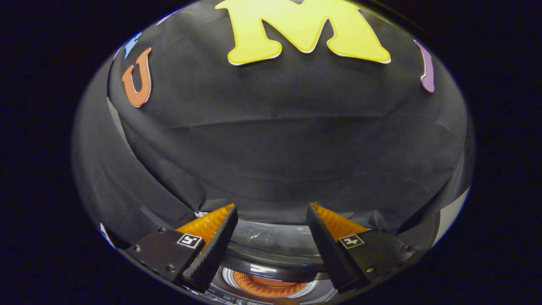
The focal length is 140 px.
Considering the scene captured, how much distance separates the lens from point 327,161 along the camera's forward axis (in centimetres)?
38.7

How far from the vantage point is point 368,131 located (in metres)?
0.300

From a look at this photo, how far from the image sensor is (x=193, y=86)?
27.5 centimetres

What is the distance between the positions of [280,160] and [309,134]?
0.425 ft

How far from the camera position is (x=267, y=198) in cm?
51.6

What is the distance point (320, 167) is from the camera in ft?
1.335

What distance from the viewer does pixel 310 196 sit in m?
0.475

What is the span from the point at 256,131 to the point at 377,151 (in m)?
0.376

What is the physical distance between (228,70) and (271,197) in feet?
1.631

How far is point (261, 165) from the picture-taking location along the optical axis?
0.442m

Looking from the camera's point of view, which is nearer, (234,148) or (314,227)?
(314,227)

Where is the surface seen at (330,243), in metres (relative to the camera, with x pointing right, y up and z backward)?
(0.039, -0.073, -0.070)

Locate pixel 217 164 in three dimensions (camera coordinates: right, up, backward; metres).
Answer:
(-0.220, -0.047, -0.486)

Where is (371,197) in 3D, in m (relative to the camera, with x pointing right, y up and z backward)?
(0.400, -0.205, -0.434)

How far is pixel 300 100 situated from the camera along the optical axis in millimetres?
277

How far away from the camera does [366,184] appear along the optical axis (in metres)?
0.415

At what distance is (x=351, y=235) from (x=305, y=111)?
0.292m

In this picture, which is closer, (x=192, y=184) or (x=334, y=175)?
(x=334, y=175)

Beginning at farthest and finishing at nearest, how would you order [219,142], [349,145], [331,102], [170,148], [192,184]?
1. [192,184]
2. [170,148]
3. [219,142]
4. [349,145]
5. [331,102]

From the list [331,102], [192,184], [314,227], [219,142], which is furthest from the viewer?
[192,184]

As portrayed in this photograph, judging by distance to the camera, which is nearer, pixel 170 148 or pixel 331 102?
pixel 331 102

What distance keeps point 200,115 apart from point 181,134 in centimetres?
15.7

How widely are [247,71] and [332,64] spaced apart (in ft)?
0.598
